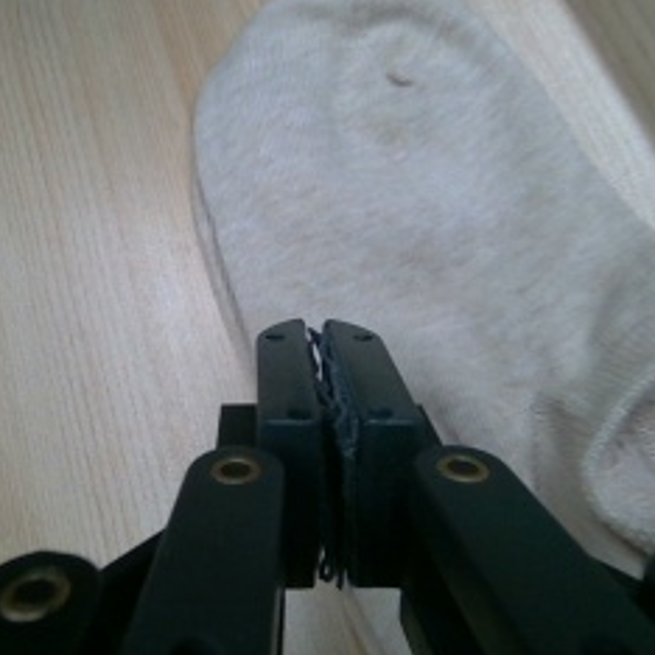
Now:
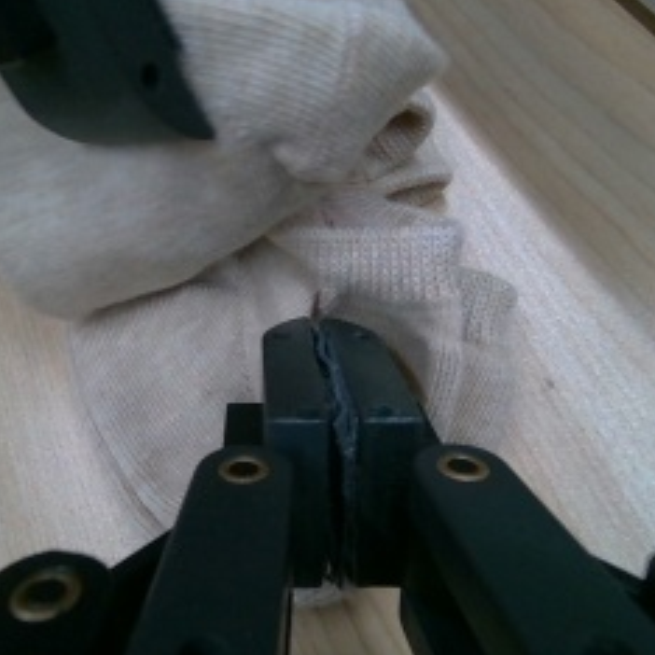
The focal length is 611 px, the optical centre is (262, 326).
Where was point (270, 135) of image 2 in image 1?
moved
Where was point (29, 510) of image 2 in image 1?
hidden
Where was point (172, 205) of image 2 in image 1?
moved
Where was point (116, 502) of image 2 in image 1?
hidden
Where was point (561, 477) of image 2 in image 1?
out of view
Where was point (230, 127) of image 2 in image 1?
moved
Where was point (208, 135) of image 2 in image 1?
moved
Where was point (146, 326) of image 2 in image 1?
hidden
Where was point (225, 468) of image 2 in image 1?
on the gripper
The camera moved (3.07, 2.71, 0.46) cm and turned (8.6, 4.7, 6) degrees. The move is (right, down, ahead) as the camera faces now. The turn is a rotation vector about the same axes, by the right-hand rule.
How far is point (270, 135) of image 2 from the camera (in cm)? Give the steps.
Same point in image 1: it moved, so can't triangulate
Depth ~ 8.0 cm
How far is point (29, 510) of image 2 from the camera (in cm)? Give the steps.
Same point in image 1: hidden, so can't triangulate
Depth ~ 11.7 cm
